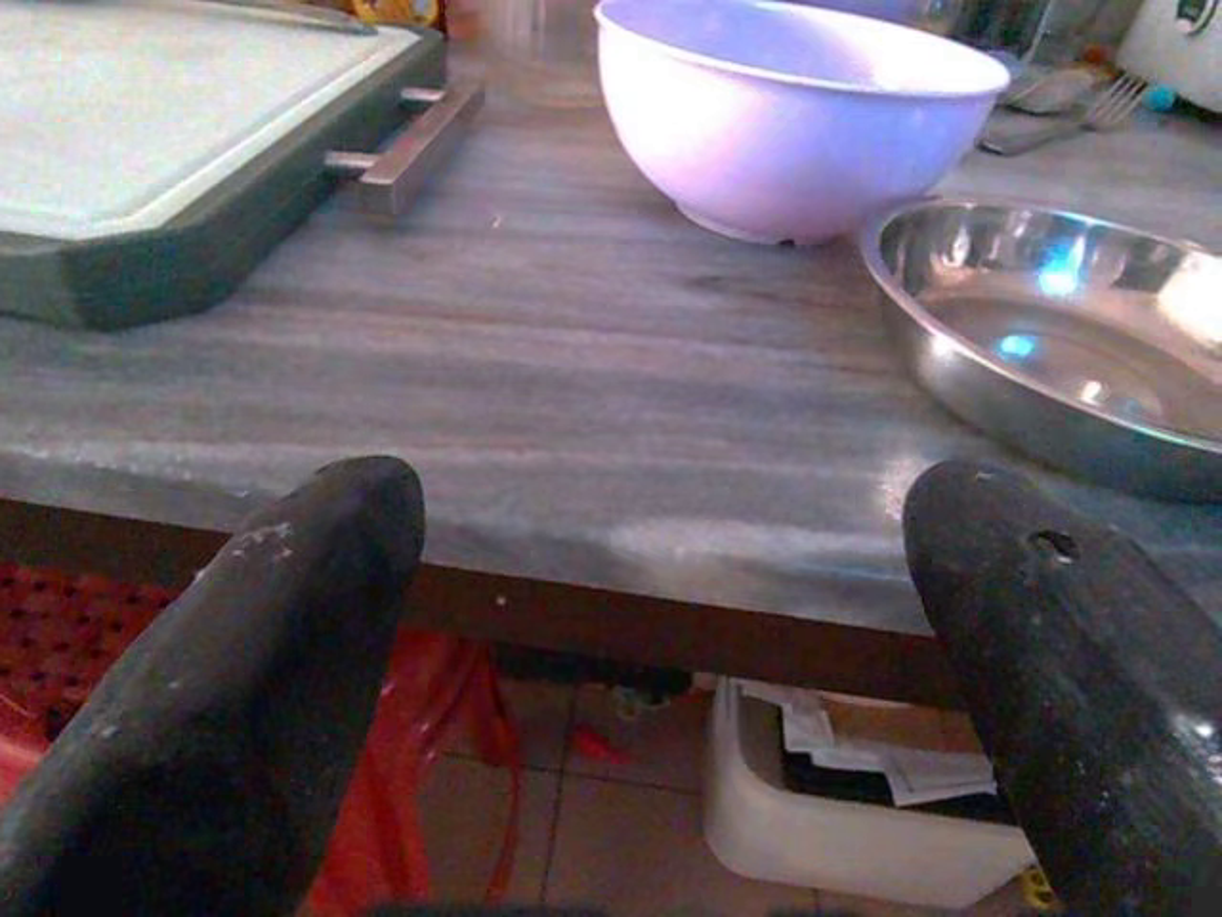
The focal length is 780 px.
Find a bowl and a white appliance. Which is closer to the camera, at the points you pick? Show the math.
Bowl: at (783, 119), depth ≈ 22.2 cm
White appliance: at (1173, 42), depth ≈ 53.4 cm
Compare the depths: 22.2 < 53.4
Closer: bowl
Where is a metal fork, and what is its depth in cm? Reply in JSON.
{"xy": [1117, 100], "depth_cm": 51.6}
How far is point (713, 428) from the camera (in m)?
0.19
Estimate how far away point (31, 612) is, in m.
0.40
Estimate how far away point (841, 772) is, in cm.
68.5
